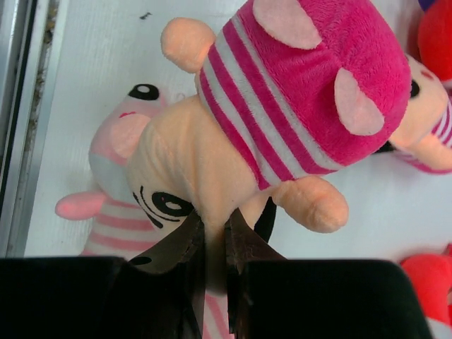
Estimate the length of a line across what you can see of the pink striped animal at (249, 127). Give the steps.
Physical size ≈ 13.9 cm
Edges: (133, 190), (399, 46)
Size in pixels = √((399 − 133)² + (190 − 46)²) = 302 px
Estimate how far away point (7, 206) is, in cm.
28.2
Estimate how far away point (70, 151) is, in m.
0.284
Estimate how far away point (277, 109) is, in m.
0.111
